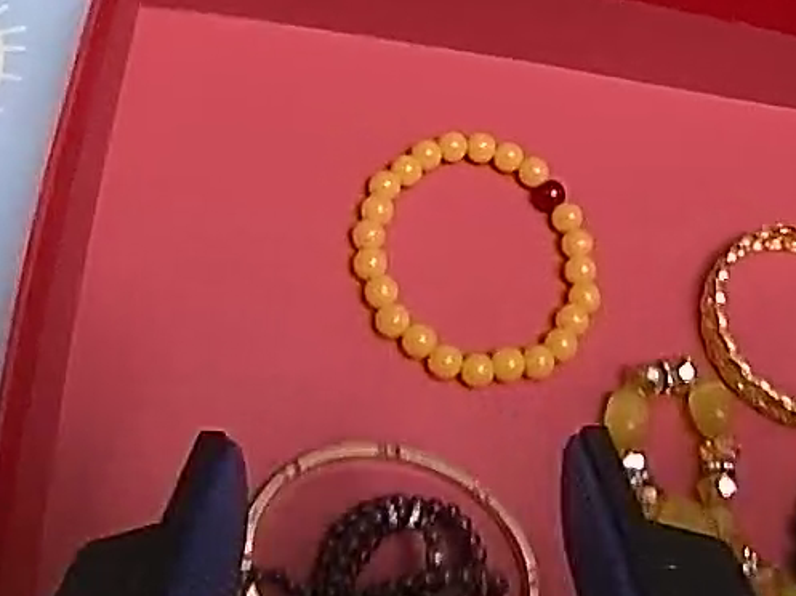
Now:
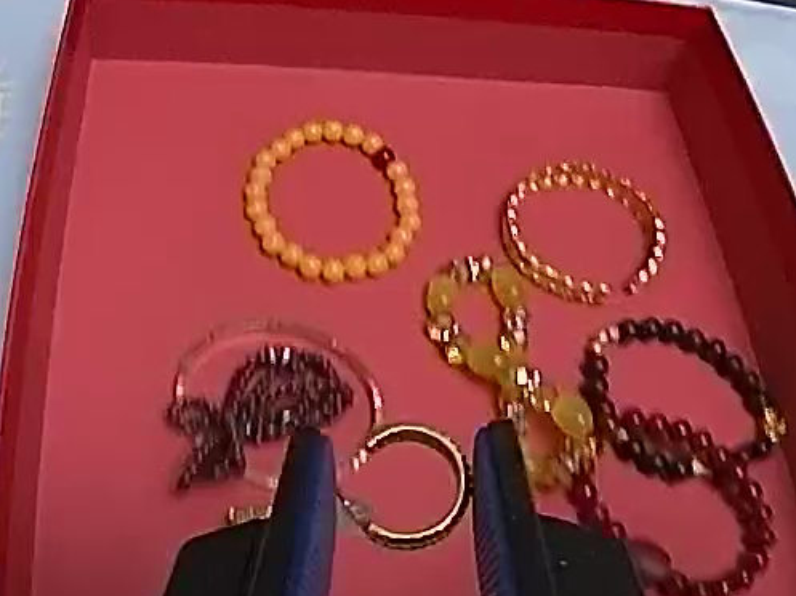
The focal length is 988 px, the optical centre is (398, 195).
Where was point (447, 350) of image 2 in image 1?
hidden
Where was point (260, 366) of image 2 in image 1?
[371, 525]
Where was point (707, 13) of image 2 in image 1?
out of view
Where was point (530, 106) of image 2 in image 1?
[734, 133]
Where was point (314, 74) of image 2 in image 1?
[454, 58]
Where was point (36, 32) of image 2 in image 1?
out of view
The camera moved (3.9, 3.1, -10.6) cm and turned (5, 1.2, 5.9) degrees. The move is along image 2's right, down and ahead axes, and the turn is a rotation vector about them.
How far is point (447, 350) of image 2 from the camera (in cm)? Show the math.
In image 1: hidden, so can't triangulate
Depth by eye ≈ 30.8 cm
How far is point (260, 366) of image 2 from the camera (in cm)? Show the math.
In image 1: (371, 525)
Lens distortion: too large to triangulate
Depth by eye ≈ 29.3 cm
